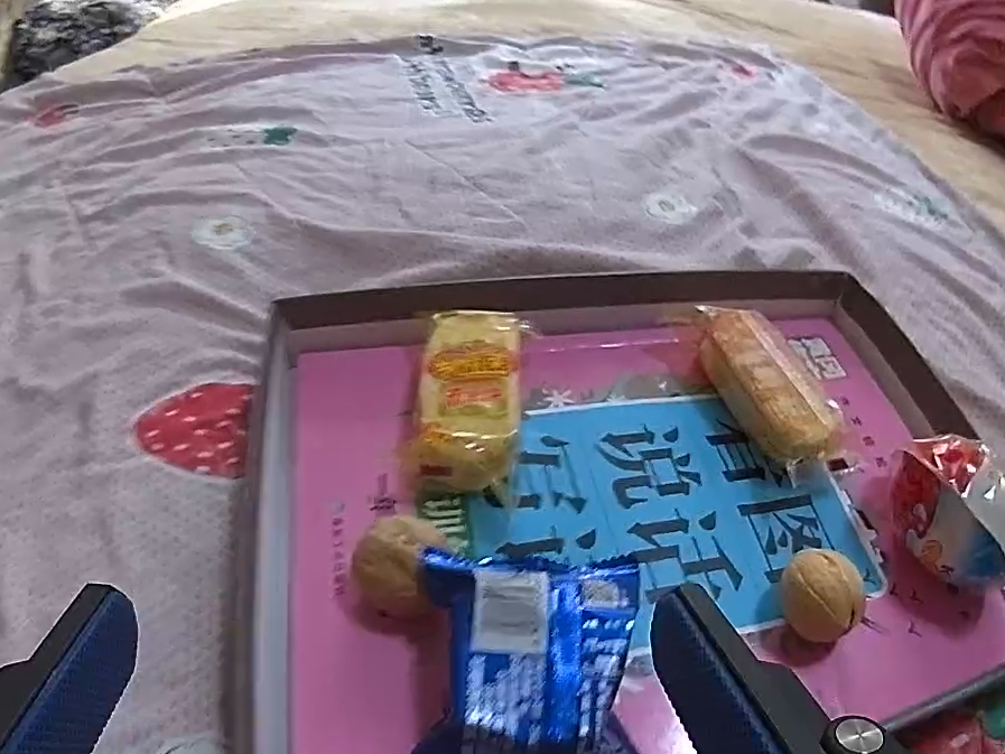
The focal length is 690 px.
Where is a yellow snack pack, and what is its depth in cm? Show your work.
Position in the image: (467, 396)
Opposite edges: (416, 396), (521, 412)
Size in the image = √((521 − 416)² + (412 − 396)²) = 106 px
Real size ≈ 4.1 cm
Depth = focal length × real size ÷ size in the image = 690 × 4.1 ÷ 106 = 26.7 cm
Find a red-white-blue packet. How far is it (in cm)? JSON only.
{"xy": [955, 513], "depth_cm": 18.9}
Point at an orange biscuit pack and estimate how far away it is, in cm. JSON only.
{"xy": [764, 379], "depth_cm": 26.3}
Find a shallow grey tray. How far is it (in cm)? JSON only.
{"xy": [268, 530], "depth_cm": 23.7}
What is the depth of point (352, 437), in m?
0.285
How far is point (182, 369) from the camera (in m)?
0.318
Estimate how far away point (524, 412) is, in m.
0.292
